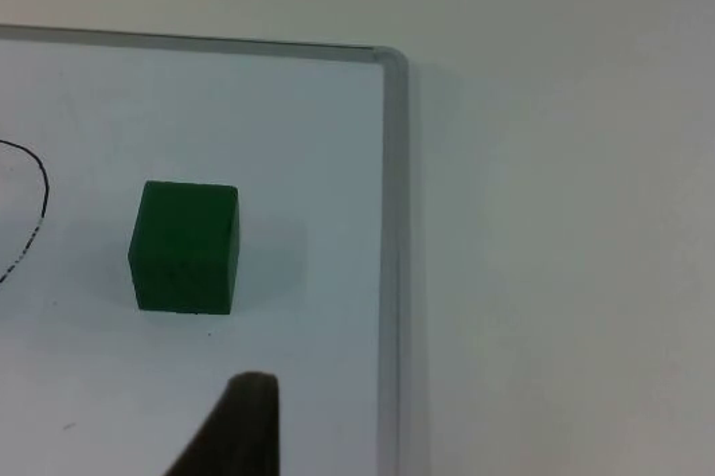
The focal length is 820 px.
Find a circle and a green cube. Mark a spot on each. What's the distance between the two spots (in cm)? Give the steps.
Circle: at (42, 192), depth ≈ 48.8 cm
Green cube: at (184, 246), depth ≈ 39.8 cm
Difference in the image plane ≈ 10.2 cm
Depth difference = 48.8 − 39.8 = 9.0 cm
Distance = √(difference in the image plane² + depth difference²) = √(10.2² + 9.0²) = 13.6 cm
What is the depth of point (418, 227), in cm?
47.9
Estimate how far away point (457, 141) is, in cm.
52.7
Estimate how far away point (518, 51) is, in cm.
58.7
